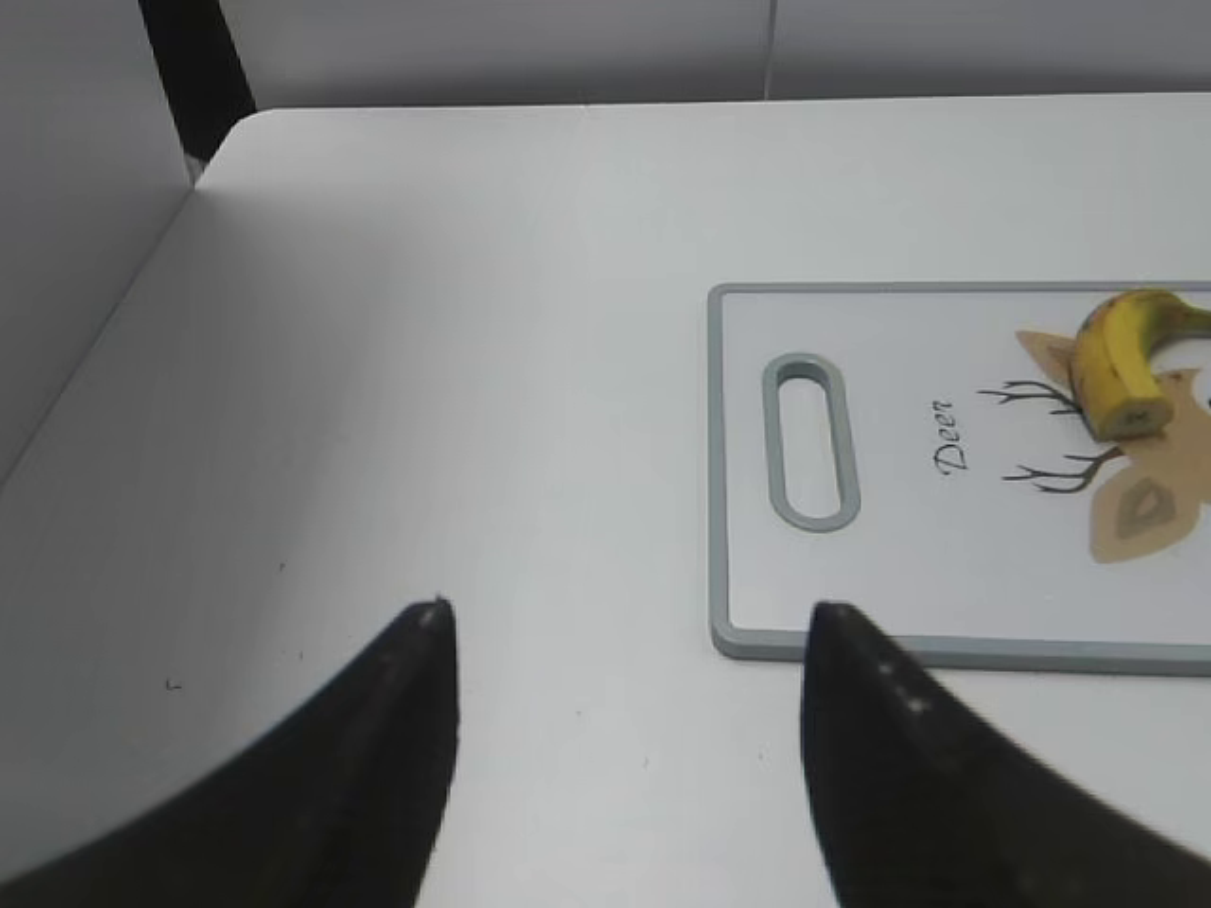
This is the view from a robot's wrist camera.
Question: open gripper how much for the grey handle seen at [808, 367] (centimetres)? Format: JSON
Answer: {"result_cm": 4.2}

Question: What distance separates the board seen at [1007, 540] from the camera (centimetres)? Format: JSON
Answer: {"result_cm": 40.4}

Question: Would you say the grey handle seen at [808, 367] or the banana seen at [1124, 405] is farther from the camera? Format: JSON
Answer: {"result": "grey handle"}

